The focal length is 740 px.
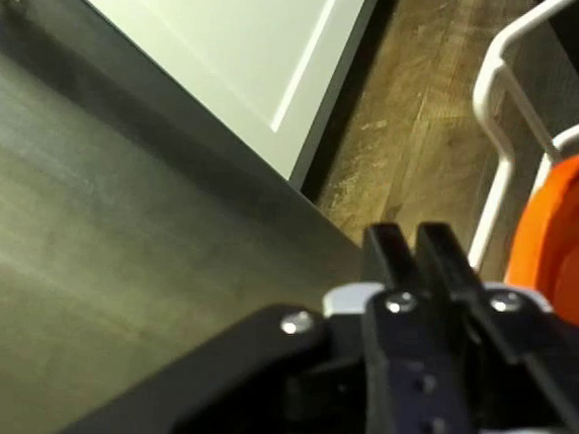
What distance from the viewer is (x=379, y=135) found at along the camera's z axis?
1.26 metres

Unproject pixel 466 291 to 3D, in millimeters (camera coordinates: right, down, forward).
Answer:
(33, 14, 139)

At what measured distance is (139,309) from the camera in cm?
74.8

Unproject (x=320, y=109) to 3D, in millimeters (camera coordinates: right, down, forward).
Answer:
(51, -180, 1240)

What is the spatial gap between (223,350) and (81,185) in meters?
0.61

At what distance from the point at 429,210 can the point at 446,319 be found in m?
1.00

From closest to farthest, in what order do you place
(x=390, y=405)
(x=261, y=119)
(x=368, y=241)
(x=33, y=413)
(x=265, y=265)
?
(x=390, y=405) → (x=368, y=241) → (x=33, y=413) → (x=265, y=265) → (x=261, y=119)

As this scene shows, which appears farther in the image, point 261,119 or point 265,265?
point 261,119

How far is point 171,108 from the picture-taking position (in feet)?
2.56

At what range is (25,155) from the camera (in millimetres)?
651

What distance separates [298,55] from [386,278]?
1.05 meters

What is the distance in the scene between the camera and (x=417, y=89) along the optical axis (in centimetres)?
125.4

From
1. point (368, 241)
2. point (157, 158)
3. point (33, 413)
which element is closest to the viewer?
point (368, 241)

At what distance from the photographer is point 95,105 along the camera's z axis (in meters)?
0.71

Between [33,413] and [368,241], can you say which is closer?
[368,241]

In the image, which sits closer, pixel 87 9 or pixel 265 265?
pixel 87 9

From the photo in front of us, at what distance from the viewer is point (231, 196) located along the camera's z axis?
0.85 meters

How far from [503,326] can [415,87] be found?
3.849ft

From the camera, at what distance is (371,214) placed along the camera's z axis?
3.883 feet

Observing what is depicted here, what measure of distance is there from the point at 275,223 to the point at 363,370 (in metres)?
0.79

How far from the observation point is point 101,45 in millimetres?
712

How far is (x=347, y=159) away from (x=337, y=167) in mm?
22

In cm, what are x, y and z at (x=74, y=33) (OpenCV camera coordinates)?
(-20.2, -17.2, 68.8)
